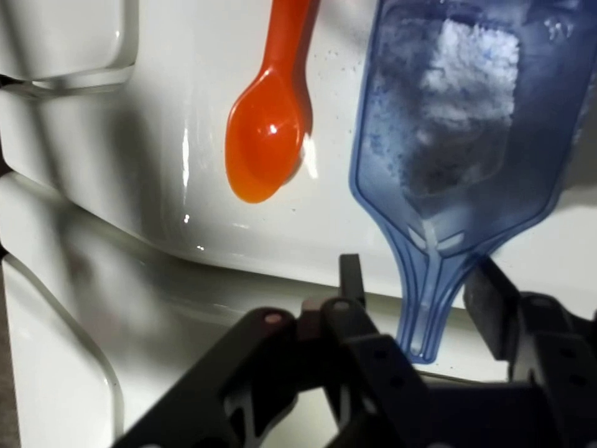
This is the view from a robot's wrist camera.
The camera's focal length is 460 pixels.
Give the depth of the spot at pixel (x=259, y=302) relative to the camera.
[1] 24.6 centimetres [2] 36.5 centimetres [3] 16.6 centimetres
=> [1]
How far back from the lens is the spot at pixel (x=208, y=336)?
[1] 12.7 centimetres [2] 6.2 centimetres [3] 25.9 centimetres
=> [3]
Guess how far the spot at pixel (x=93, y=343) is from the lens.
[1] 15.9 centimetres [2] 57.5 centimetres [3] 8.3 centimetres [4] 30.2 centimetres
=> [4]
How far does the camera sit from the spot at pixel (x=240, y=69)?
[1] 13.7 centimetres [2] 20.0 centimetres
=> [2]
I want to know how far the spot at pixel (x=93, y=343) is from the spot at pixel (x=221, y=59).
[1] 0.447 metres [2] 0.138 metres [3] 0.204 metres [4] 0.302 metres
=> [3]
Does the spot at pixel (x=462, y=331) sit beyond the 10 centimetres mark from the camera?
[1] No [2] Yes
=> [2]
